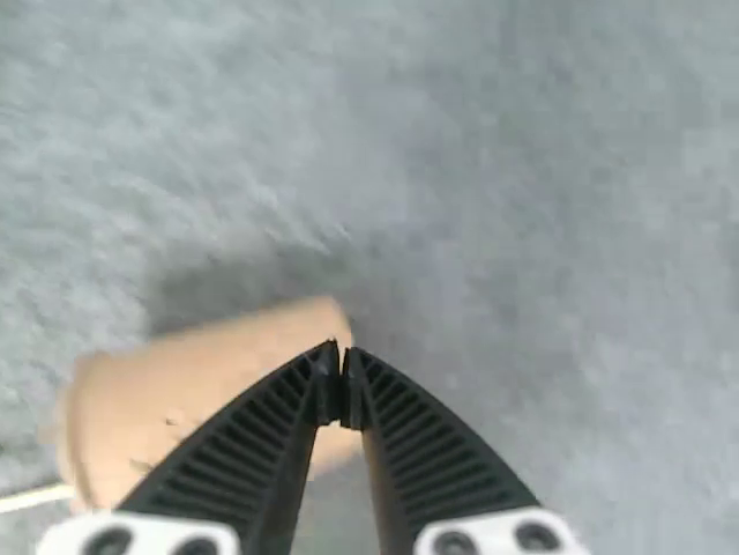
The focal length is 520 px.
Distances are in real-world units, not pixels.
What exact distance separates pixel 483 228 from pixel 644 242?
0.206 ft

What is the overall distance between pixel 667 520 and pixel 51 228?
28.6cm

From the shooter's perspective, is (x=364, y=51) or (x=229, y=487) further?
(x=364, y=51)

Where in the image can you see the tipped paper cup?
[184,393]

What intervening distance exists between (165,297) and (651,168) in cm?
19.3

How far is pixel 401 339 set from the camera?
0.21 meters

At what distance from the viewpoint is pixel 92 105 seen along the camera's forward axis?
7.55 inches

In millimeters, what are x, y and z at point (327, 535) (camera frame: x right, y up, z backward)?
(-17, -117, -233)

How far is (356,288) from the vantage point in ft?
0.68

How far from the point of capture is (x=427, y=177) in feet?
0.65

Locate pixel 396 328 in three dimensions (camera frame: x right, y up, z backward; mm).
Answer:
(13, -23, -212)

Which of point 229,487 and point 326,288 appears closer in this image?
point 229,487

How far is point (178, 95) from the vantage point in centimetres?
19.1

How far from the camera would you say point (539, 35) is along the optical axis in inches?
7.34

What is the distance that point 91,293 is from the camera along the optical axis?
0.684 feet

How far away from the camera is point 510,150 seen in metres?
0.20

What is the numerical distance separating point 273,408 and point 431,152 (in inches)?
4.84

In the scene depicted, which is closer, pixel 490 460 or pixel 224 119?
pixel 490 460
